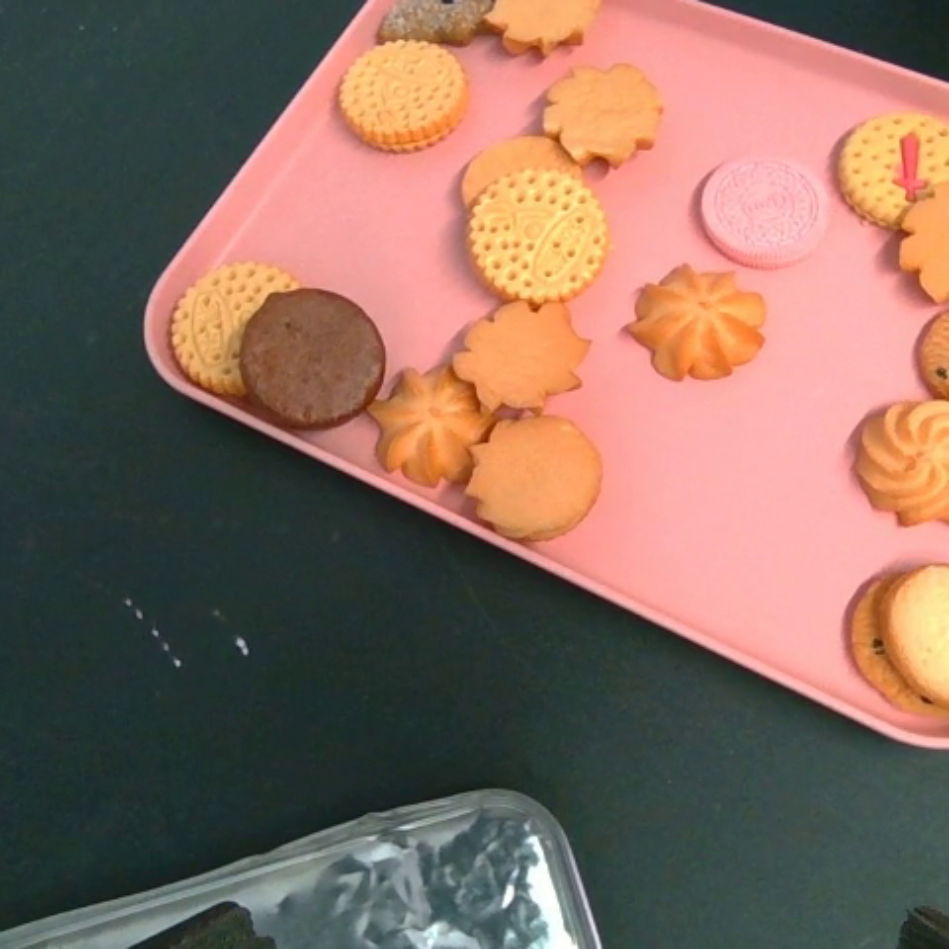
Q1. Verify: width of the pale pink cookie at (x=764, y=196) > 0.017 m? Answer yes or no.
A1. yes

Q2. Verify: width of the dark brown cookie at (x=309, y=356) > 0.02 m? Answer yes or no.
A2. yes

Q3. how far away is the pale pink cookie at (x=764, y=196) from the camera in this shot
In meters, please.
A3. about 0.296 m

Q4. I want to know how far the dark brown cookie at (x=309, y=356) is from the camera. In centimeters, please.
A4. about 26.5 cm

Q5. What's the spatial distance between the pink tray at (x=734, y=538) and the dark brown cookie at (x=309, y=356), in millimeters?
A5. about 142 mm

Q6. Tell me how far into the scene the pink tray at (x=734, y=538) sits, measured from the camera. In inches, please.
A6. about 10.3 in

